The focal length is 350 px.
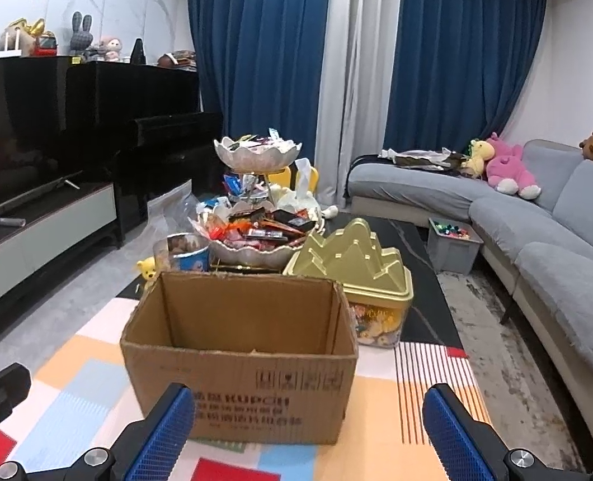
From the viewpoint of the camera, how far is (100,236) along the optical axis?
1.645 meters

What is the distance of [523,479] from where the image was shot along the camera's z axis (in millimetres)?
53

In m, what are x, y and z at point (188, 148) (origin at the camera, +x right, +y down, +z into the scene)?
(-0.745, -0.654, 2.273)

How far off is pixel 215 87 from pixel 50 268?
2050mm

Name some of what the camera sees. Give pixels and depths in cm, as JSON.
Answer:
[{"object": "gold mountain-shaped tin", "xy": [354, 252], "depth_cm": 51.6}, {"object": "grey bin", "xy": [455, 244], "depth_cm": 168.3}]

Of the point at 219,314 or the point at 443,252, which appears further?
the point at 443,252

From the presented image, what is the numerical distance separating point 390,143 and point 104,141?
2.073 meters

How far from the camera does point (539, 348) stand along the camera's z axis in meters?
1.123

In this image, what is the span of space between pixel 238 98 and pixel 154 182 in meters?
1.023

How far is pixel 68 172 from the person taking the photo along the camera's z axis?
1.652 metres

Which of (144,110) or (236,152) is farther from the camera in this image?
(144,110)

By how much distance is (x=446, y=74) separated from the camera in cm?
238.4

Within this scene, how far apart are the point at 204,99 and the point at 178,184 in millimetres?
1068

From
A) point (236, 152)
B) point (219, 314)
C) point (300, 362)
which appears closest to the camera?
point (300, 362)

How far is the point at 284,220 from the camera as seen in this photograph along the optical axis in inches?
29.11

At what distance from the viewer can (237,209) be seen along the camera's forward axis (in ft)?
2.756

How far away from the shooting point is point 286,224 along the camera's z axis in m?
0.726

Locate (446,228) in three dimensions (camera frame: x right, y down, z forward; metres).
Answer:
(0.853, -0.089, 1.843)
